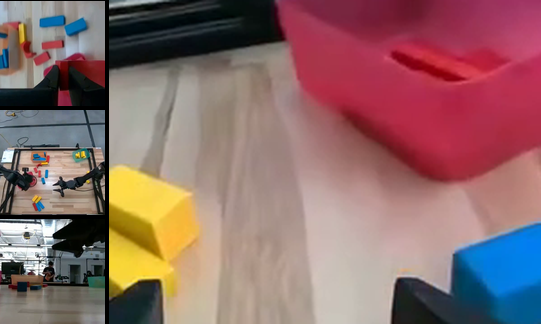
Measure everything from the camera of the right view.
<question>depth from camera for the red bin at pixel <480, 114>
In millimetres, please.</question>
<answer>About 312 mm from the camera.</answer>
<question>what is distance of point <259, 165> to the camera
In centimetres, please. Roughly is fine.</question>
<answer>I'd say 37 cm.</answer>
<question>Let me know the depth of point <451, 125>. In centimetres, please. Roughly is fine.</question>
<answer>31 cm or so.</answer>
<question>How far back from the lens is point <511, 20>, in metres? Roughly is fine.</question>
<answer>That's 0.41 m.</answer>
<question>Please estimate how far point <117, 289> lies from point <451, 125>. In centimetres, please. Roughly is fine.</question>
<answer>They're about 19 cm apart.</answer>
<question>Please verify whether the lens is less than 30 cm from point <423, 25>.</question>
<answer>No.</answer>
